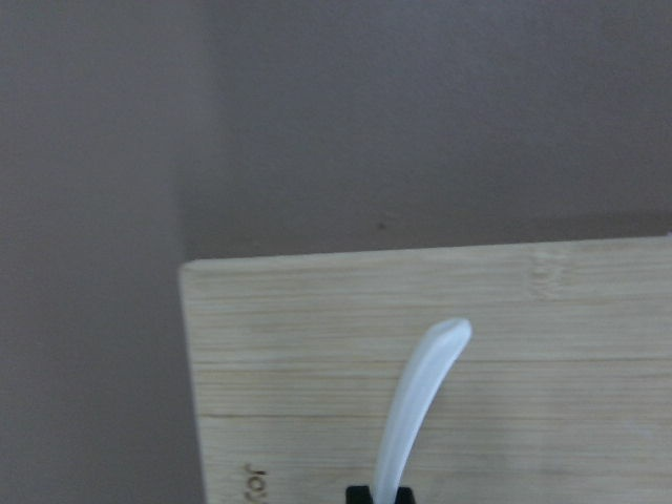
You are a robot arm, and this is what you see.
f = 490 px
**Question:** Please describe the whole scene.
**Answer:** A light wooden board with small dark lettering near its left edge lies on a plain grey-brown surface. A slim, curved white object reaches over the board from the bottom of the photo, where small black parts are just visible. The picture is dim and a little blurry.

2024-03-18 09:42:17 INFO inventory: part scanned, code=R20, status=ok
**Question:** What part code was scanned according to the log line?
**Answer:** R20

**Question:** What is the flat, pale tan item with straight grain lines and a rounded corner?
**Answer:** It looks like a cutting board.

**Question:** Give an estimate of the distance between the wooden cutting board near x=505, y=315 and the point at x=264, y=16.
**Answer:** Somewhere around 15.1 cm.

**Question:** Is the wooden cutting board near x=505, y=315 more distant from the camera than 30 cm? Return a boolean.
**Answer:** false

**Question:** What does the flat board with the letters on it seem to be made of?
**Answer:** It seems to be made of light wood, probably bamboo.

